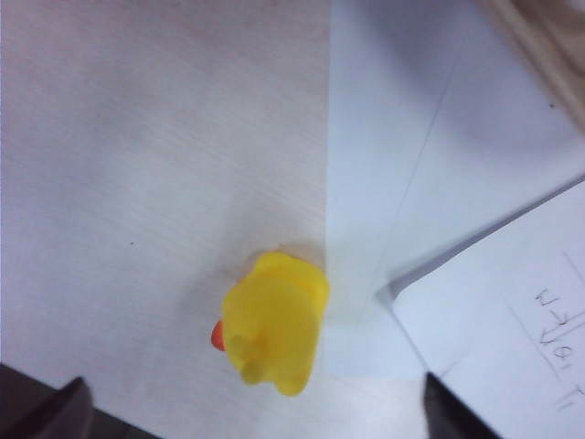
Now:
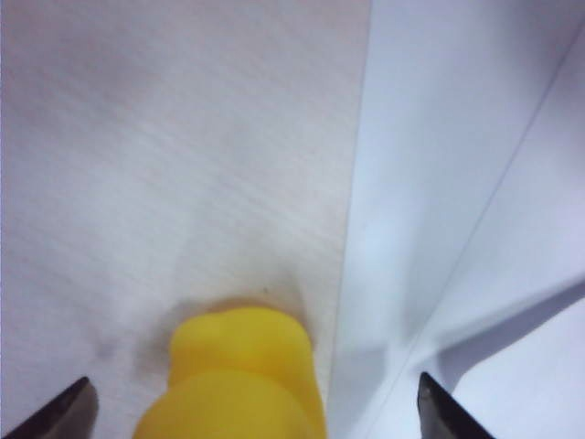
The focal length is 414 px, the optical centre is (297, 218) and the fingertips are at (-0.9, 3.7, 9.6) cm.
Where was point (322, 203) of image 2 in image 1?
[310, 190]
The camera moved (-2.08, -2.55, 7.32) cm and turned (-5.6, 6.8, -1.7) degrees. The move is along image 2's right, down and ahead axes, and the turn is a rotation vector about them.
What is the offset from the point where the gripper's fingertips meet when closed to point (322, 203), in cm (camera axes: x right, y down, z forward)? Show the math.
In image 1: (310, 190)
Lens distortion: small
Without the rotation = (310, 190) rotated by (5.6, -6.8, 1.7) degrees = (262, 148)
Parallax in x = 262 - 322 = -60 px
Pixels from centre = 262 - 297 = -35 px
Depth = (focal length × move right - pixels from centre × move ahead) / parallax = (414 × (-2.08) - (-35) × 7.32) / (-60) = (-861.12 - (-256.2)) / (-60) = -604.92 / (-60) = 10.1 cm
Right of the camera = (x - centre x) × depth / focal length = (322 - 297) × 10.1 / 414 = 0.6 cm
Down from the camera = (y - centre y) × depth / focal length = (203 - 218) × 10.1 / 414 = -0.4 cm
From the fingertips = (right, down, depth) - fingertips = (0.6, -0.4, 10.1) - (-0.9, 3.7, 9.6) = (1.5, -4.1, 0.5) cm
Would the fingertips close on that exact spot? no
